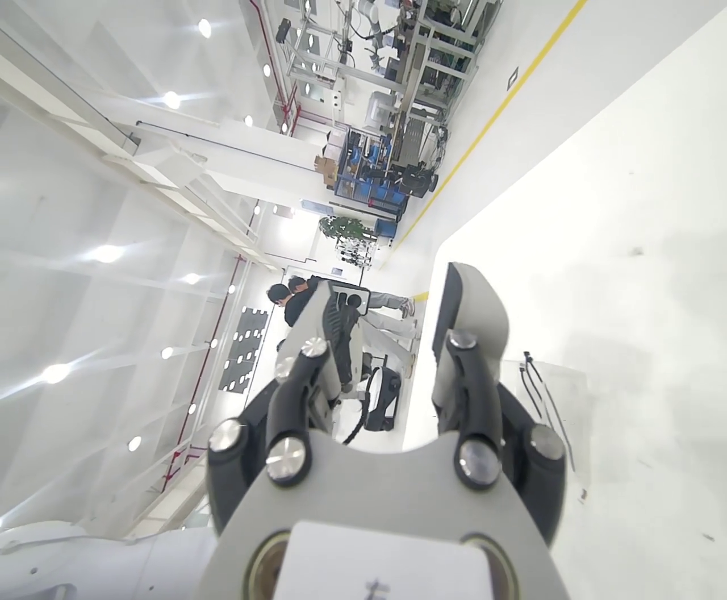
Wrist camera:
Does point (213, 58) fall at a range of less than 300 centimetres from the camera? No.
